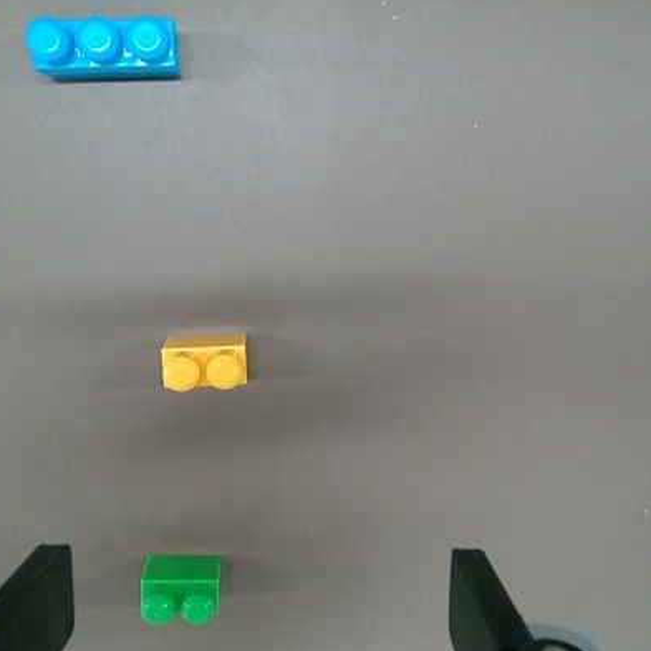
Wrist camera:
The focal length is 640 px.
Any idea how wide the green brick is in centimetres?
6 cm
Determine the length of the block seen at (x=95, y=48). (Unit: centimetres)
9 cm
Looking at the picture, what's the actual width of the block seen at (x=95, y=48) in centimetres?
4 cm
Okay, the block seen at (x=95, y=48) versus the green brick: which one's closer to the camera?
the block
